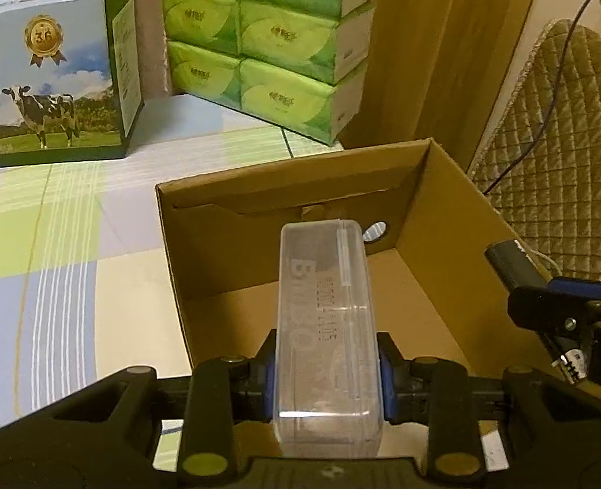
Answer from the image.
How much distance separates the camera from the surface at (484, 226), in cm? Just the number.
29.0
how far between the surface at (41, 52) and the surface at (354, 250)
[cm] Just the number.
40.9
what depth is the surface at (497, 388) at
[cm] Just the number.
8.9
the depth at the surface at (124, 178), in cm? Just the number.
45.7
The surface at (194, 150) — depth, in cm? Just the number.
49.8
